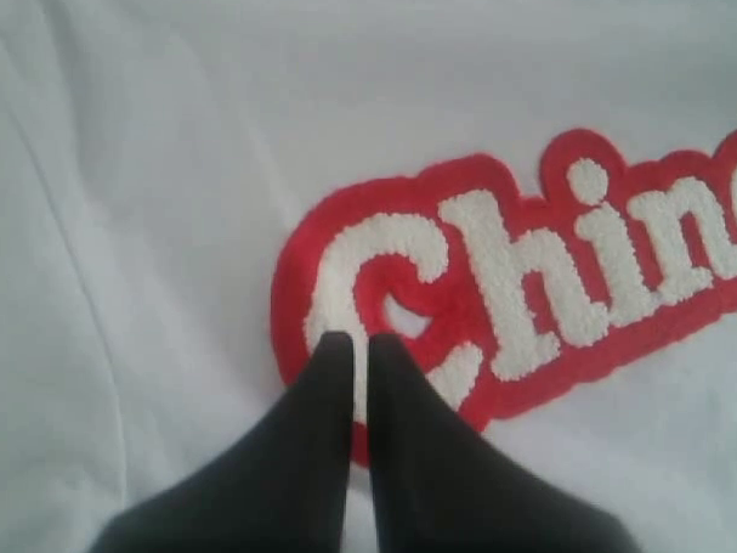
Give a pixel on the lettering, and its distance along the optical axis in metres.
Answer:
[522, 277], 0.202 metres

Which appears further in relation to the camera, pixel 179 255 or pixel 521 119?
pixel 521 119

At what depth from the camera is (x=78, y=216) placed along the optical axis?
0.158 meters

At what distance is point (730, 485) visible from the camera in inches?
8.63

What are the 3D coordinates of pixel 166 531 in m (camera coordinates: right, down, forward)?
(-0.017, 0.022, 0.053)

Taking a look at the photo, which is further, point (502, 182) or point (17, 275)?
point (502, 182)

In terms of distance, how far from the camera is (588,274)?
21.1cm

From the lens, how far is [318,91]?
186mm

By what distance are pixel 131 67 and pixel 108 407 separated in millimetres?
93

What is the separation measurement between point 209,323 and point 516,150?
0.120 m

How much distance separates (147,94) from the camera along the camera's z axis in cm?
16.8

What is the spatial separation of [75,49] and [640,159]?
0.642ft

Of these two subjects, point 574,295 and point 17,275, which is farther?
point 574,295

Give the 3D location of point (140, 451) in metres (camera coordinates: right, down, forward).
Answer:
(-0.057, 0.044, 0.154)

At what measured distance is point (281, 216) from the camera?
17.6 cm

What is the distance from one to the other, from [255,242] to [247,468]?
11.0 centimetres

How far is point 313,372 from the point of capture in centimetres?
9.6

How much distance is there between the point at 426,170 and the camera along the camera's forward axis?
0.641ft
